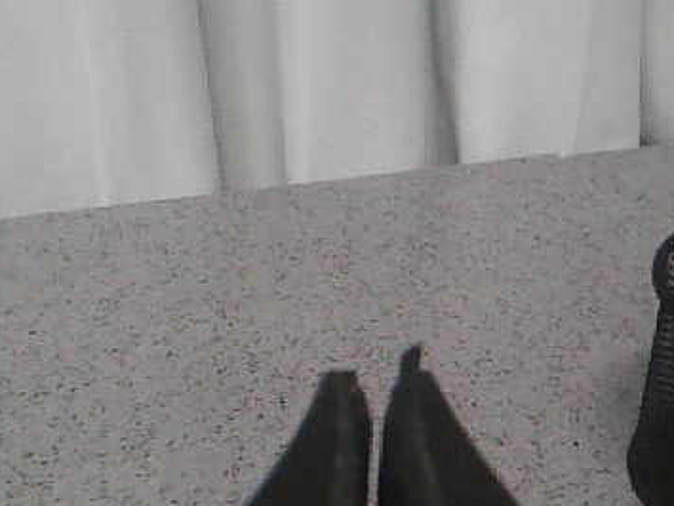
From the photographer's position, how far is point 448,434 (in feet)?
0.31

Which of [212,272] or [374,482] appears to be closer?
[374,482]

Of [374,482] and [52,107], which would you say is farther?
[52,107]

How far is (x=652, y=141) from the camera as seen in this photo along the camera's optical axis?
66.8 centimetres

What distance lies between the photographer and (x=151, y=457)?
0.39m

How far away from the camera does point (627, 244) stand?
52.1cm

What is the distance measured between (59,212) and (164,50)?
12.1cm

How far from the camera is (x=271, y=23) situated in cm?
53.2

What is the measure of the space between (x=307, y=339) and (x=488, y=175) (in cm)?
19.3

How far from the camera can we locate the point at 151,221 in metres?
0.54

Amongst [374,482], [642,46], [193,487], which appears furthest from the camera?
[642,46]

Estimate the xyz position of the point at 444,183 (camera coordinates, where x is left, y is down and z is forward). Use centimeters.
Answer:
(-6.7, -4.3, 57.8)

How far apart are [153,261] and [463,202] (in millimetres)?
184

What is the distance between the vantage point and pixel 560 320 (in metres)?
0.46

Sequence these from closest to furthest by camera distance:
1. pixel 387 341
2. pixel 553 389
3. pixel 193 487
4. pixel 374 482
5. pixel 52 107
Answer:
pixel 374 482
pixel 193 487
pixel 553 389
pixel 387 341
pixel 52 107

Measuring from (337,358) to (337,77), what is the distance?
18.4 centimetres

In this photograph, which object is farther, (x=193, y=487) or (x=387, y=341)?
(x=387, y=341)

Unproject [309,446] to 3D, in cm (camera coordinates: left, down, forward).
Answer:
(0.3, 1.9, 9.3)

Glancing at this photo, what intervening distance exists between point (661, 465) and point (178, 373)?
21.0 centimetres

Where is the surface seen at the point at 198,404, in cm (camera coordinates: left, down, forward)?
(5.9, 6.5, 41.8)

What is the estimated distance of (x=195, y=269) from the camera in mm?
501

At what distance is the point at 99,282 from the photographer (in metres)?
0.49
